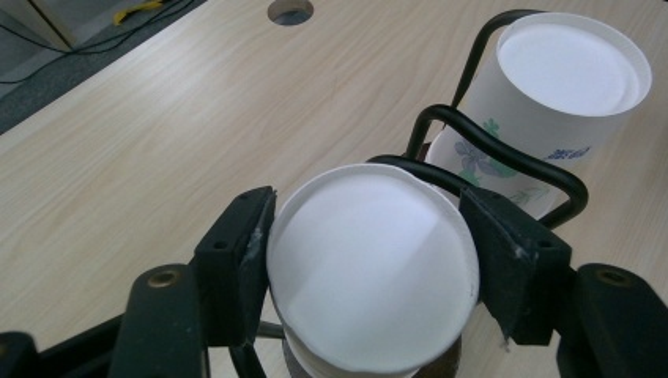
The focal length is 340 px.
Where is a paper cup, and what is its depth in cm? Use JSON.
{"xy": [372, 260], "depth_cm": 8.2}
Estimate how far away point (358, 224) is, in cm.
8.6
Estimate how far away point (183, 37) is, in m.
0.346
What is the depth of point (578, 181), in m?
0.117
